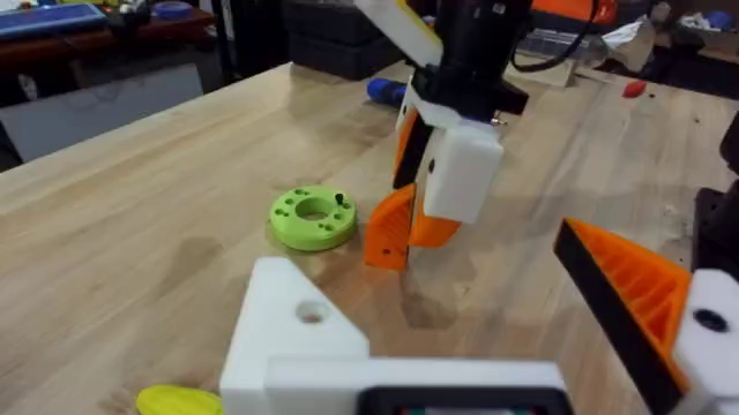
Tell me the distance from the viewpoint to the wedge at pixel (390, 225). (Unit: centimetres)
Answer:
Roughly 36.7 cm
Check whether the spot at pixel (267, 176) lies at a greater depth than the spot at pixel (224, 60). Reply YES or NO.
Answer:
NO
Compare the spot at pixel (224, 256) with the spot at pixel (169, 85): which one is closer to the camera?
Answer:
The spot at pixel (224, 256)
